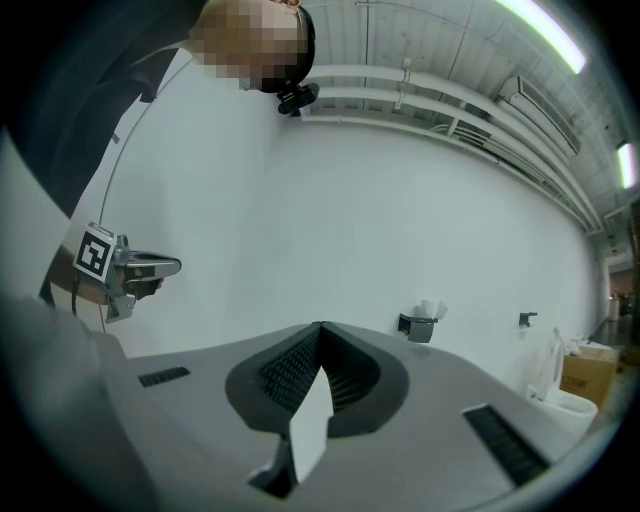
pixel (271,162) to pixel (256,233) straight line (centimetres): 64.4
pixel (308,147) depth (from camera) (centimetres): 111.3
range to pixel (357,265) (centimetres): 85.0
